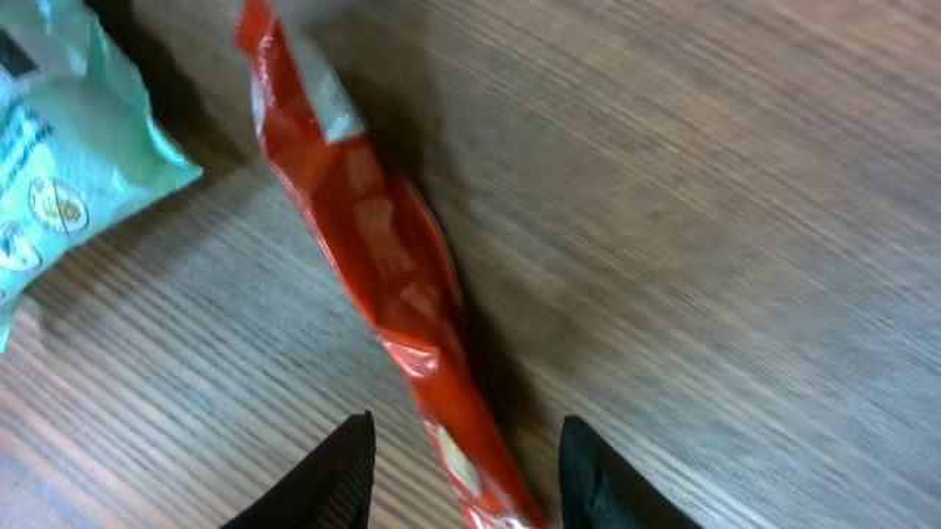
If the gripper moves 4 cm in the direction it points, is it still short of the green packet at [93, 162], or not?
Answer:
no
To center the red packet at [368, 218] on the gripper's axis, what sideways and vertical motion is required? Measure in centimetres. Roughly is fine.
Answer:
To center the red packet at [368, 218] on the tool axis, the gripper moves 2 cm left and 4 cm up.
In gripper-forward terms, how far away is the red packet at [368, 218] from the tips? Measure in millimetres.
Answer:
Only counting the approach direction, the red packet at [368, 218] is forward of the fingertip plane by 17 mm.
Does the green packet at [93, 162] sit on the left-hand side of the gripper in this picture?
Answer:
yes
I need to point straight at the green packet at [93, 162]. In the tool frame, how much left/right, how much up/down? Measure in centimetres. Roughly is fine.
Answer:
In the end effector's frame, pointing the fingers straight at the green packet at [93, 162] calls for a shift of 8 cm left and 5 cm up.
